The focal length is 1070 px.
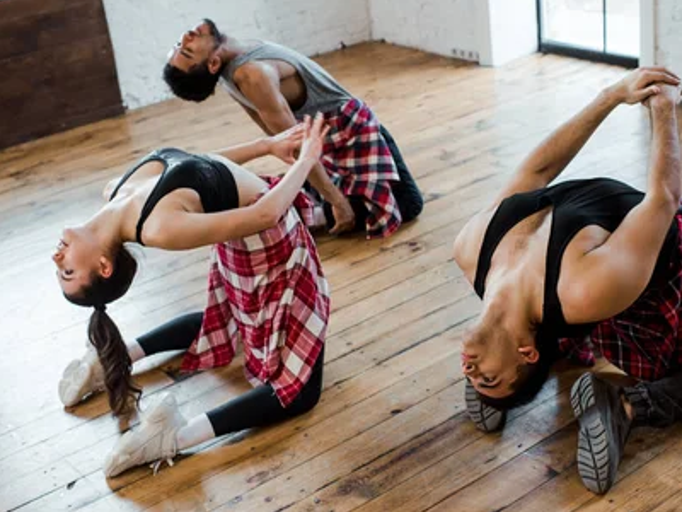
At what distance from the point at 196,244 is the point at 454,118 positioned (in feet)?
9.08

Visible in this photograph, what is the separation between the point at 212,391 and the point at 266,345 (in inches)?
11.3

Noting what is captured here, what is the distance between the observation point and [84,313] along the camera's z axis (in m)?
3.79

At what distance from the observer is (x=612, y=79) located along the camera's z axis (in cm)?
542

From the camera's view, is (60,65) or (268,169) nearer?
(268,169)

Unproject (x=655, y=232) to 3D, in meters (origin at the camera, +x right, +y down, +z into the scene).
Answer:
(0.67, -0.05, 2.27)

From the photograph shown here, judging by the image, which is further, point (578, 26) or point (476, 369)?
point (578, 26)

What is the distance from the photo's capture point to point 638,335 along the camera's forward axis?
8.78ft

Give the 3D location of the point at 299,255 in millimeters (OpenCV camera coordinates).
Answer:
(-118, -2, 3024)

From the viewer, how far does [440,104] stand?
5.49 meters

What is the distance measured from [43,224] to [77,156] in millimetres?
879

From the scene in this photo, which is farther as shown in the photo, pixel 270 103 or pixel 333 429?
pixel 270 103

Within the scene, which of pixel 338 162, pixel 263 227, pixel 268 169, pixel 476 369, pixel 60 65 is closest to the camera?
pixel 476 369

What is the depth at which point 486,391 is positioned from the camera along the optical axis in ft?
7.75

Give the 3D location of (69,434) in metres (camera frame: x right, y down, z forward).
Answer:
(-0.78, 0.51, 3.08)

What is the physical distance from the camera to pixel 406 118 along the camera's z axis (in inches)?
211

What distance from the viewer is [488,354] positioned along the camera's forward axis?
2290mm

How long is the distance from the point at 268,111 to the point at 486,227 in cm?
147

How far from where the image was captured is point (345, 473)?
2.72 meters

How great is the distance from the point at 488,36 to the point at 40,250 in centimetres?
281

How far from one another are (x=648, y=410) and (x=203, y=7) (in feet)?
14.2

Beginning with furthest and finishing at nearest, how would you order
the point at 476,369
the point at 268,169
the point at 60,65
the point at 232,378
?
1. the point at 60,65
2. the point at 268,169
3. the point at 232,378
4. the point at 476,369

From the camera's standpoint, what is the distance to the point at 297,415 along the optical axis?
300 centimetres
